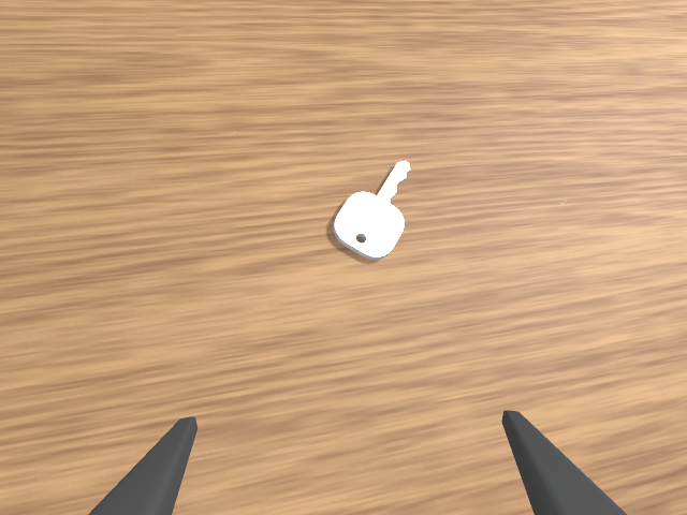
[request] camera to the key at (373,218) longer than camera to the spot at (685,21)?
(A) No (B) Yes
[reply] A
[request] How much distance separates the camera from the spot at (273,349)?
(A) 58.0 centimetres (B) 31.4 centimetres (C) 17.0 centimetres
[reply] C
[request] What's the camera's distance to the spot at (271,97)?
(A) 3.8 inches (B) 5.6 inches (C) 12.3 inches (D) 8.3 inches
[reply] D
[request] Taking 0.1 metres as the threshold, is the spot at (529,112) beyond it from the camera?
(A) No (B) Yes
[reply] B
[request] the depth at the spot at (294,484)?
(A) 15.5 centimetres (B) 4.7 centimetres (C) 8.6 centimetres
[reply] A
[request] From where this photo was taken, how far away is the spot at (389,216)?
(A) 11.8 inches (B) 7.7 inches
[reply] B
